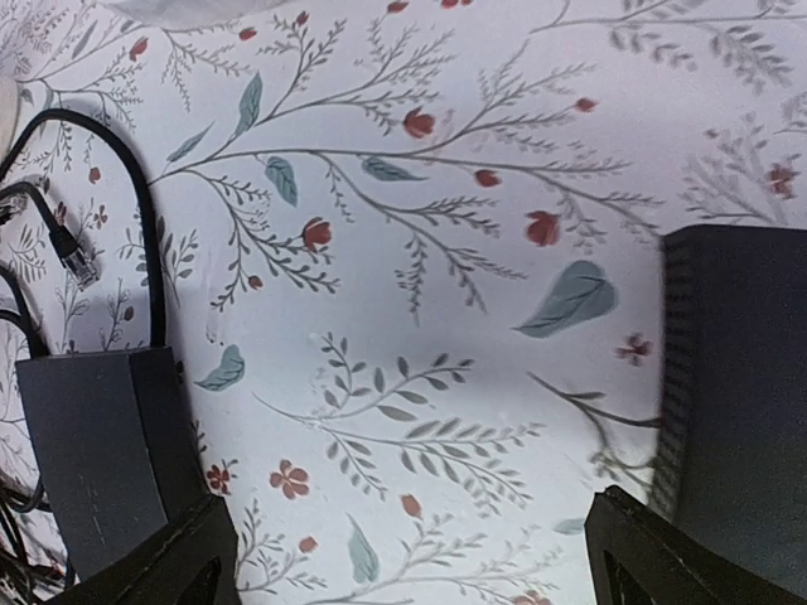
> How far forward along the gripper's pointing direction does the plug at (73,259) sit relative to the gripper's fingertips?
The plug at (73,259) is 0.100 metres ahead.
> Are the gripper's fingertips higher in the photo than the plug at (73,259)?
No.
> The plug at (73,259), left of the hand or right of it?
Looks like left.
